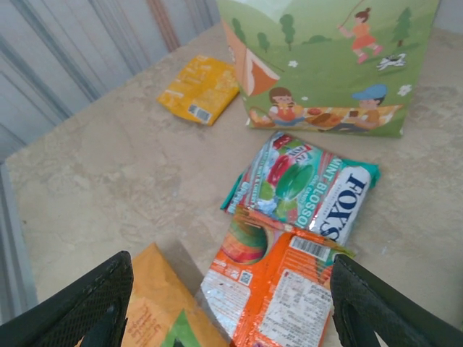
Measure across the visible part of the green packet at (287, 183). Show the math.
Actual span ~ 13.7 cm
Edge pixels: (246, 169), (359, 208)
Apparent span = sqrt((359 - 246)**2 + (208 - 169)**2) = 120 px
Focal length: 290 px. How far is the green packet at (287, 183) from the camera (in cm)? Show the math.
Depth = focal length * actual span / apparent span = 290 * 13.7 / 120 = 33.1 cm
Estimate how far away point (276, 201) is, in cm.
31.8
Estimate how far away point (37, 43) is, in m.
0.536
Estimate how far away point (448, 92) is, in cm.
37.9
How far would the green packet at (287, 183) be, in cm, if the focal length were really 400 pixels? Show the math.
Depth = focal length * actual span / apparent span = 400 * 13.7 / 120 = 45.7 cm
